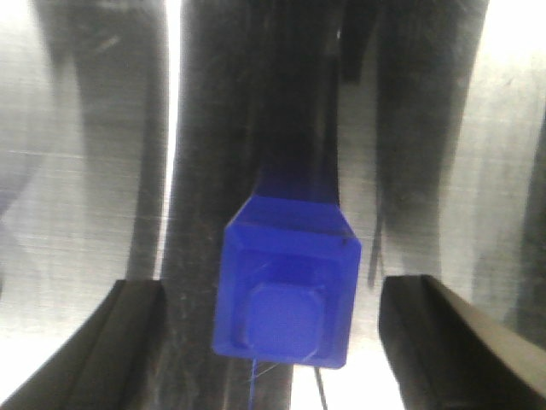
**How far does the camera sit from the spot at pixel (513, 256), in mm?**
~196 mm

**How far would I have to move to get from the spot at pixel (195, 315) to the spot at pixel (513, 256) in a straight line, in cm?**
~15.1 cm

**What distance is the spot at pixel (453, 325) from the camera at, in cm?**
~8.8 cm

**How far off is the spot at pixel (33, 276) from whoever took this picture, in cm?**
~21.0 cm

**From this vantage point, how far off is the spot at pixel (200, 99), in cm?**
~19.6 cm

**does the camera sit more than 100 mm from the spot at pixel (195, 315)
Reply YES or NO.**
YES

